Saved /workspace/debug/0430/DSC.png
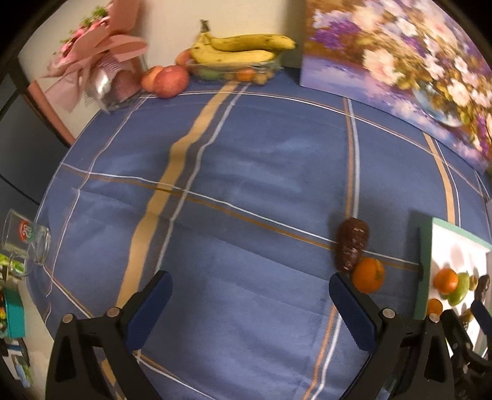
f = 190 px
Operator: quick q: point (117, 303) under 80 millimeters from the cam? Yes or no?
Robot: no
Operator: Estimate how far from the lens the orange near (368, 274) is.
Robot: 140 millimeters
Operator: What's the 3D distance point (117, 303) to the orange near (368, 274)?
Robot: 269 millimeters
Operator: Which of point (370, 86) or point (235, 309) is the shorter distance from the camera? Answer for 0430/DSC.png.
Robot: point (235, 309)
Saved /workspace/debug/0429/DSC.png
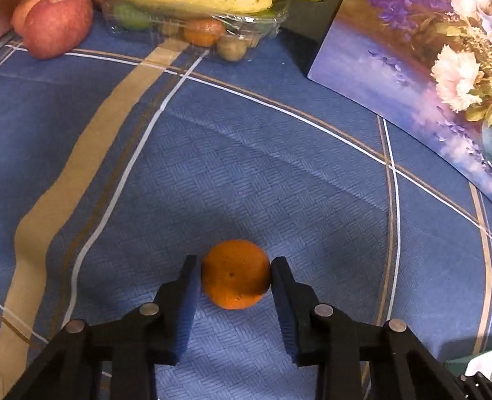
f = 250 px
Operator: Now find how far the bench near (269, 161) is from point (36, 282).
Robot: 166 millimeters
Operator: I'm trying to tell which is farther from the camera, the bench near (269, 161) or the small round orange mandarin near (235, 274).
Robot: the bench
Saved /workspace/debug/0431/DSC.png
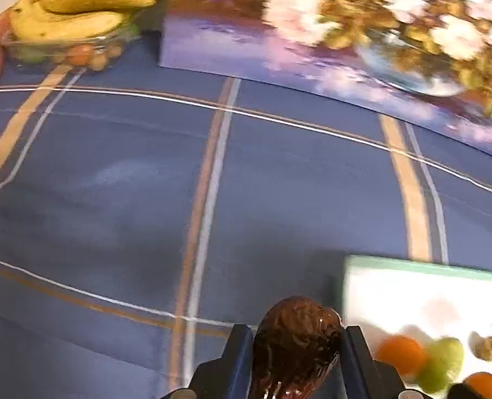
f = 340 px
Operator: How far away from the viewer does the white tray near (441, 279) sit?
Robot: 261 millimeters
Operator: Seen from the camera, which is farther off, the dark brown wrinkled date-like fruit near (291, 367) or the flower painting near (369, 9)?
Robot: the flower painting
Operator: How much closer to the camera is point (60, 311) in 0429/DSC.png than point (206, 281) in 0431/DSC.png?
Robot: 143 millimeters
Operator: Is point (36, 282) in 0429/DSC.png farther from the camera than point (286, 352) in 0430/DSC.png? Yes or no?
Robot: no
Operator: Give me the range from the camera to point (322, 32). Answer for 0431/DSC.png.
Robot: 350 millimeters
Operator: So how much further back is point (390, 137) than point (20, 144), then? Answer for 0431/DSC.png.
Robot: 100 millimeters
